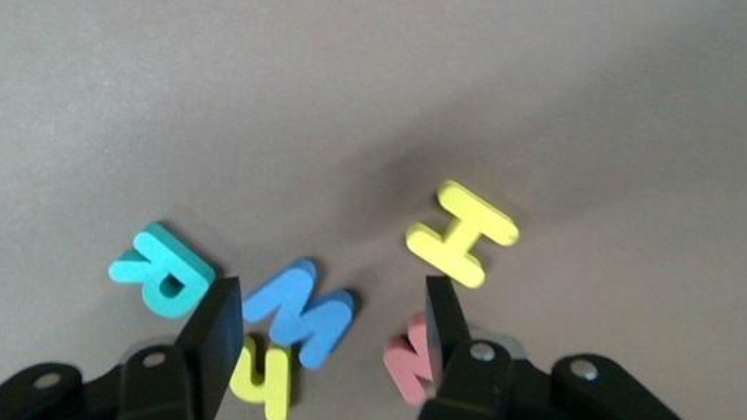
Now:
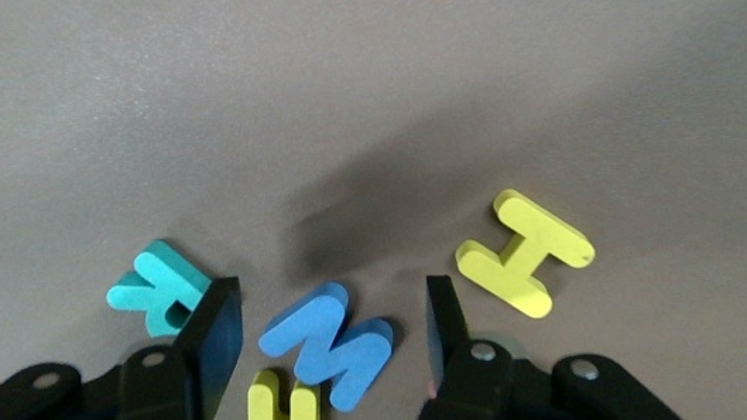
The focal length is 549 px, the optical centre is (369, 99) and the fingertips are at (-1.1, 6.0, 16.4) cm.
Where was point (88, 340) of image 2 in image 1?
[89, 310]
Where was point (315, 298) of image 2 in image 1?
[288, 270]
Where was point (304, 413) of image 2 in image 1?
[277, 371]
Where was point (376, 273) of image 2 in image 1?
[338, 249]
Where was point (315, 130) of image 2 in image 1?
[291, 130]
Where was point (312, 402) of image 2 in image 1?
[284, 361]
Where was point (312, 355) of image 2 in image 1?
[285, 320]
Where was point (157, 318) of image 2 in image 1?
[152, 290]
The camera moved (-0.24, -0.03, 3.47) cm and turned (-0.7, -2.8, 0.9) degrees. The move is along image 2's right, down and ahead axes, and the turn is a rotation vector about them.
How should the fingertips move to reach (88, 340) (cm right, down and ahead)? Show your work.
In image 1: (89, 310)
Lens distortion: small
With the camera's turn undone = (89, 310) rotated by (0.7, 2.8, -0.9) degrees = (126, 302)
Shift in x = 126 - 88 = 38 px
Pixels from centre = 126 - 369 = -243 px
Depth = (focal length * move right - pixels from centre * move ahead) / shift = (549 * (-0.24) - (-243) * 3.47) / 38 = (-131.76 - (-843.21)) / 38 = 711.45 / 38 = 18.7 cm
Right of the camera ~ -9.7 cm
Down from the camera ~ 8.3 cm
From the fingertips = (right, down, depth) - fingertips = (-9.7, 8.3, 18.7) - (-1.1, 6.0, 16.4) = (-8.6, 2.3, 2.3) cm
Would closing now pinch that exact spot? no
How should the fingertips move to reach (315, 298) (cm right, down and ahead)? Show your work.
In image 1: (288, 270)
Lens distortion: small
With the camera's turn undone = (288, 270) rotated by (0.7, 2.8, -0.9) degrees = (318, 263)
Shift in y = 263 - 298 = -35 px
Pixels from centre = 263 - 99 = 164 px
Depth = (focal length * move down - pixels from centre * move ahead) / shift = (549 * (-0.03) - 164 * 3.47) / (-35) = (-16.47 - 569.08) / (-35) = -585.55 / (-35) = 16.7 cm
Right of the camera = (x - centre x) * depth / focal length = (315 - 369) * 16.7 / 549 = -1.6 cm
Down from the camera = (y - centre y) * depth / focal length = (298 - 99) * 16.7 / 549 = 6.1 cm
From the fingertips = (right, down, depth) - fingertips = (-1.6, 6.1, 16.7) - (-1.1, 6.0, 16.4) = (-0.5, 0.1, 0.3) cm
Would closing now pinch that exact spot? yes
